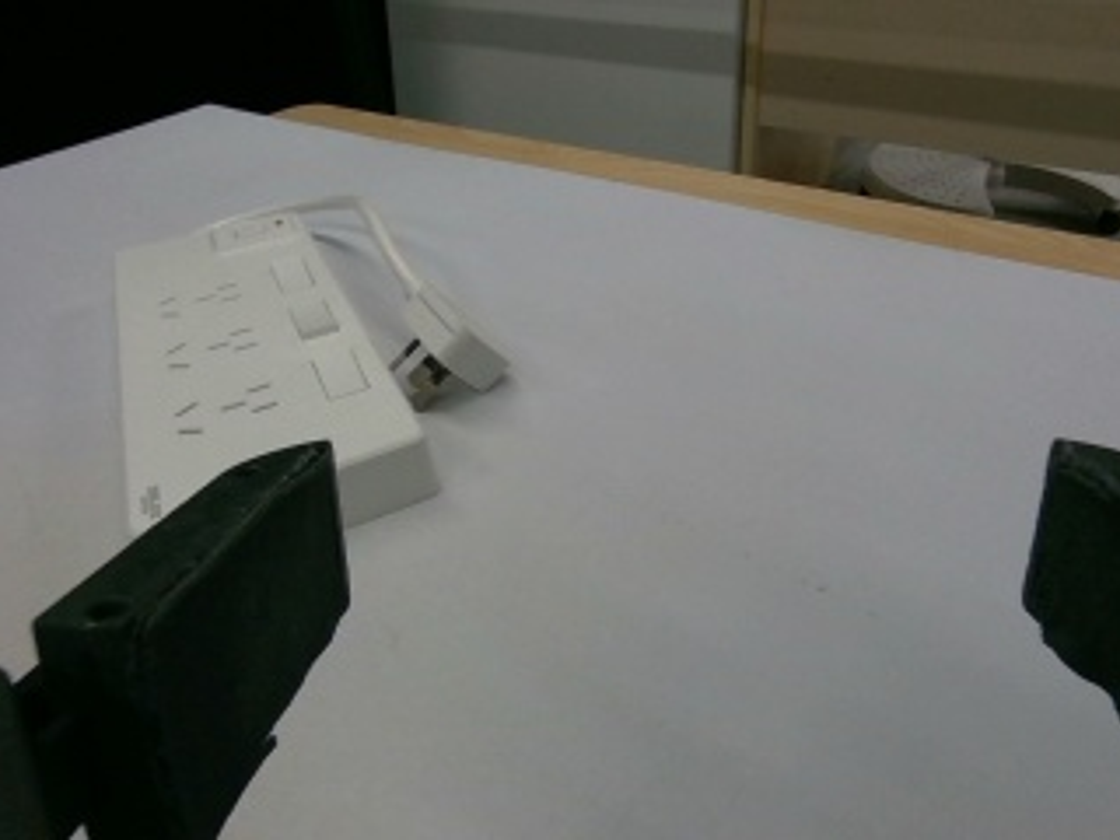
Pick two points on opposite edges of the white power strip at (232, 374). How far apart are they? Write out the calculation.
Physical size ≈ 9.3 cm
Opposite edges: (124, 382), (386, 365)
Size in the image = sqrt((386 - 124)^2 + (382 - 365)^2) = 263 px
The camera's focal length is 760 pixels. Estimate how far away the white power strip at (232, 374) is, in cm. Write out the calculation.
Depth = focal length * physical size / size in the image = 760 * 9.3 / 263 = 26.9 cm
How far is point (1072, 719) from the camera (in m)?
0.179
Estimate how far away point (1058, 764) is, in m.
0.171
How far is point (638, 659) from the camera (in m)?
0.197
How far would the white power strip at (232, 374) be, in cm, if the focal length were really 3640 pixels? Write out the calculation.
Depth = focal length * physical size / size in the image = 3640 * 9.3 / 263 = 128.7 cm
